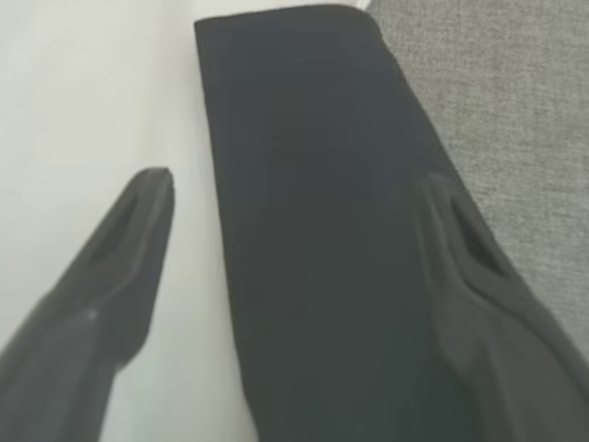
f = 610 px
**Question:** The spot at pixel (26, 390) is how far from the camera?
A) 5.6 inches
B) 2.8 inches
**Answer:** B)

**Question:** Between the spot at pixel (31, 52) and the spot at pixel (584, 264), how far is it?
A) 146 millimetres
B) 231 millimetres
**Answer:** A)

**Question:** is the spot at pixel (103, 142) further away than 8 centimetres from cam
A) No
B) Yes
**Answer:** B)

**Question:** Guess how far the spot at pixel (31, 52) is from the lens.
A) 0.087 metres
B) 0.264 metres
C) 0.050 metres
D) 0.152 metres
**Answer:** D)

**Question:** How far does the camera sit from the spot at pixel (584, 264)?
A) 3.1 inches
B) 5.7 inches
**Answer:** B)

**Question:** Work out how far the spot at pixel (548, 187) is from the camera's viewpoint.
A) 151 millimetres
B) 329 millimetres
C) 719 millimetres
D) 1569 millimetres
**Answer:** A)

